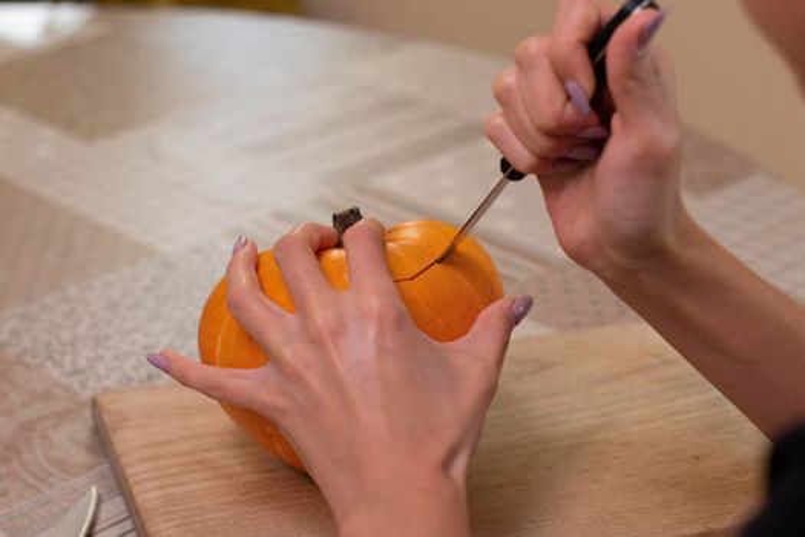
Q1. would the pumpkin at pixel column 414, row 284 be more than 10 centimetres across
Write 1 for yes and 0 for no.
A1. 1

